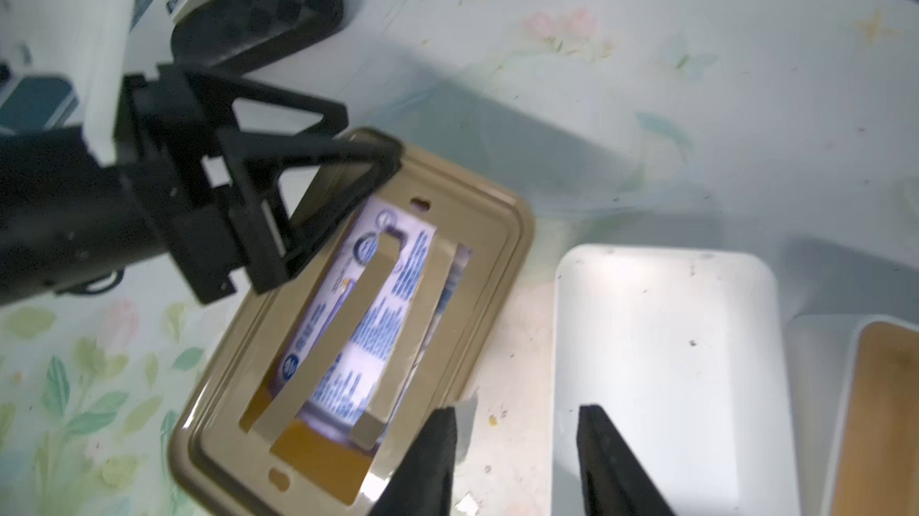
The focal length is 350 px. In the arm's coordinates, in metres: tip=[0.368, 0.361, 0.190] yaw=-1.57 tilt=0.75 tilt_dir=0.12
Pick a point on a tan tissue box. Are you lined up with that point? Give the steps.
Tan tissue box: at (253, 462)
Going straight down, the gripper lands at: (534, 361)
Gap right in the image: about -0.142 m
Gap up in the image: about -0.042 m
Image right, in the arm's axes = (cos(yaw), sin(yaw)) = (cos(-1.57), sin(-1.57)) = (0.001, -1.000)
Image up, in the arm's axes = (-sin(yaw), cos(yaw)) = (1.000, 0.001)
Move = gap right * image right + gap up * image up = -0.142 * (0.001, -1.000) + (-0.042) * (1.000, 0.001) = (-0.042, 0.142) m
Target = tip + move = (0.368, 0.361) + (-0.042, 0.142) = (0.326, 0.503) m
Length of the move = sqrt((-0.042)^2 + 0.142^2) = 0.148 m
Lined up (within 0.02 m)? 0.148 >= 0.02, so no
